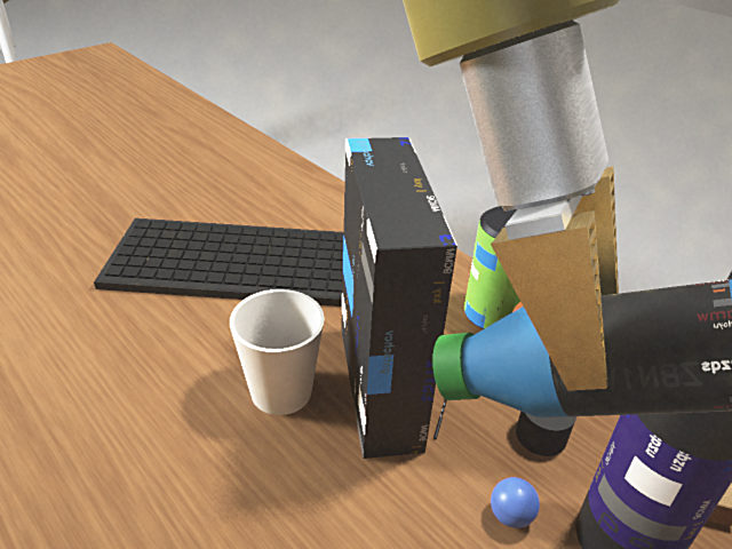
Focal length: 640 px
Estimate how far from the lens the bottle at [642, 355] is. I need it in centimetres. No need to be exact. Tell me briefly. It's 23 centimetres away.
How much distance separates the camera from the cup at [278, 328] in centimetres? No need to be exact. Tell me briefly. About 60 centimetres.
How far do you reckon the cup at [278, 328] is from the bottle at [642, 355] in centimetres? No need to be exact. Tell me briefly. Close to 41 centimetres.
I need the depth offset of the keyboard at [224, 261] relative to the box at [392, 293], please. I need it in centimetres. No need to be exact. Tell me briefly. The keyboard at [224, 261] sits 30 centimetres further back.
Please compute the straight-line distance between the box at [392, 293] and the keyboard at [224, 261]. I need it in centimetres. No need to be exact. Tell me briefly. They're about 35 centimetres apart.
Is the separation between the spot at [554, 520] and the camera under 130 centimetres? yes
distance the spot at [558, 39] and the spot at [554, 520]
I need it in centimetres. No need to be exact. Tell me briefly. Roughly 42 centimetres.
